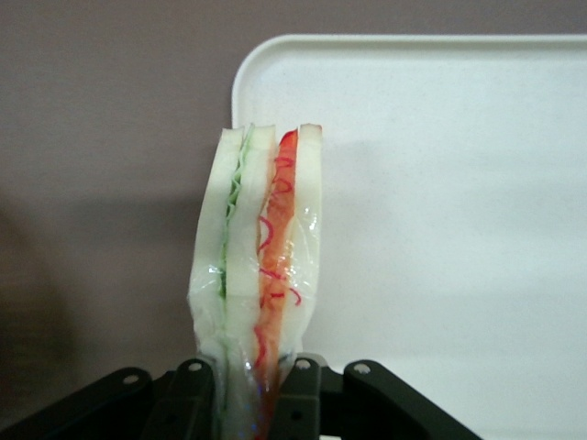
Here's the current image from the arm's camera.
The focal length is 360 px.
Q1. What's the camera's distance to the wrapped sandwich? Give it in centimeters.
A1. around 12.3 cm

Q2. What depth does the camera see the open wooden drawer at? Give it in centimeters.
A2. not in view

